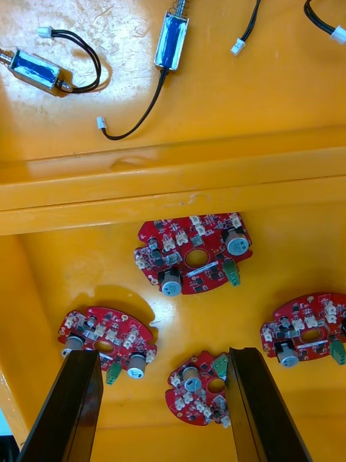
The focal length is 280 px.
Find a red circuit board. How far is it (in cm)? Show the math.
Position in the image: (122, 336)
Opposite edges: (70, 312), (148, 362)
Size in the image = √((148 - 70)² + (362 - 312)²) = 93 px
True size ≈ 8.7 cm
Distance from the camera = focal length × true size / size in the image = 280 × 8.7 / 93 = 26.2 cm
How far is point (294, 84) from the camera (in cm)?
19.3
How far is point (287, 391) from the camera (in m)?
0.30
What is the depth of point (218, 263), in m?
0.24
